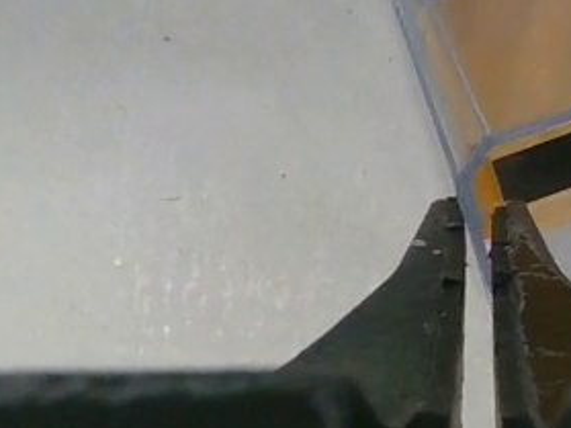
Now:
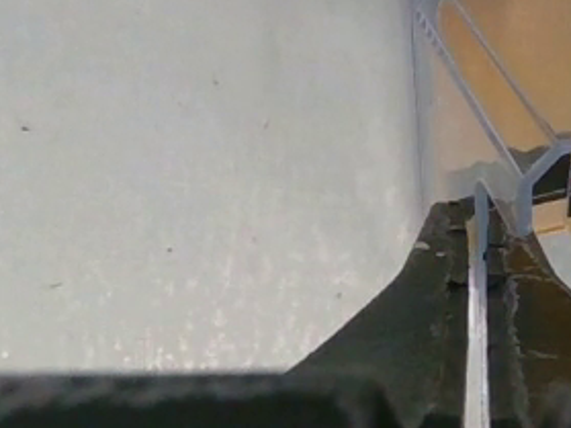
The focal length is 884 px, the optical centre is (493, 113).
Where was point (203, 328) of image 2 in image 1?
[304, 257]
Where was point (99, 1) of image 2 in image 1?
out of view
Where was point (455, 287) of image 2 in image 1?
on the gripper
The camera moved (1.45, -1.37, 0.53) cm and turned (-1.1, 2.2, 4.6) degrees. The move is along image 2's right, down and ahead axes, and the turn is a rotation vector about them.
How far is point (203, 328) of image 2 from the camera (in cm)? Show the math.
Match in image 1: (304, 257)
Lens distortion: small
Without the rotation = (304, 257) rotated by (1.1, -2.2, -4.6) degrees = (280, 257)
Parallax in x = 280 − 203 = 77 px
Pixels from centre = 280 − 493 = -213 px
Depth = (focal length × move right − pixels from centre × move ahead) / parallax = (884 × 1.45 − (-213) × 0.53) / 77 = (1281.8 − (-112.89)) / 77 = 1394.69 / 77 = 18.1 cm
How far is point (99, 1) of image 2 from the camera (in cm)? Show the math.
Match in image 1: out of view, so can't triangulate
Depth ≈ 14.1 cm
